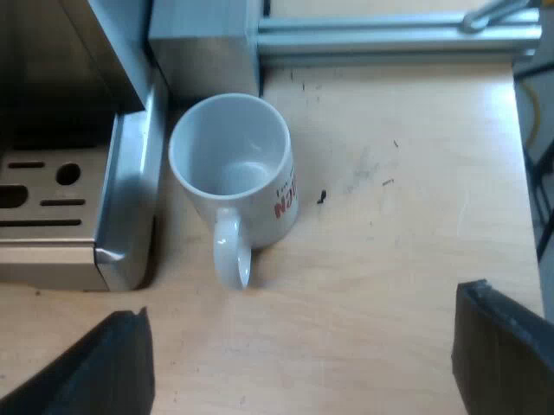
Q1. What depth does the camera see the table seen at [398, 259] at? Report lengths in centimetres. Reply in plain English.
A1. In this image, the depth of the table seen at [398, 259] is roughly 40.8 cm.

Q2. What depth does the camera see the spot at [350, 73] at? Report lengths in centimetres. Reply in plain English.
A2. The spot at [350, 73] appears at a camera distance of 47.9 cm.

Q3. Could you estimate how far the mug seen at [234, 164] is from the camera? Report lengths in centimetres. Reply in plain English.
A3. The distance from the camera to the mug seen at [234, 164] is 42.9 cm.

